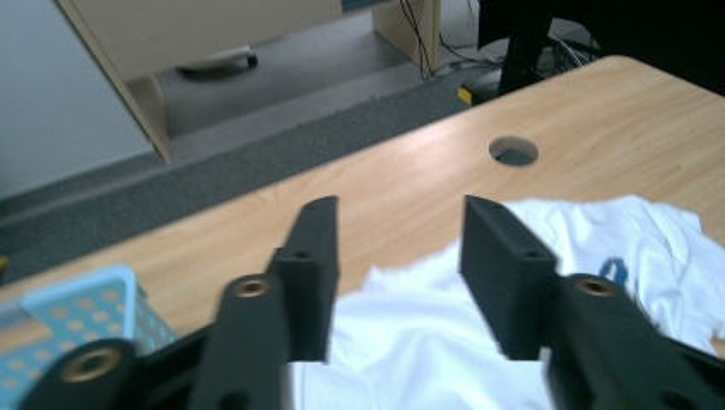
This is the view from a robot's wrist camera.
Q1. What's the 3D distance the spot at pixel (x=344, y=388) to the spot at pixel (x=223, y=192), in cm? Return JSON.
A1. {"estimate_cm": 106.3}

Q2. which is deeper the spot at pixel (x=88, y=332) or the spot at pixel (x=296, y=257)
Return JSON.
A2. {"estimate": "spot at pixel (x=88, y=332)"}

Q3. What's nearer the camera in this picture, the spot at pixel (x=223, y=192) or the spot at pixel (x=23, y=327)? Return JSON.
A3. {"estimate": "spot at pixel (x=23, y=327)"}

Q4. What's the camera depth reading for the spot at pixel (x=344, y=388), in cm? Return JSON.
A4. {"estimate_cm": 24.5}

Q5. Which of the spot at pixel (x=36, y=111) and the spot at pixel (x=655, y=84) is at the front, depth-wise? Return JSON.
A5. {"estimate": "spot at pixel (x=655, y=84)"}

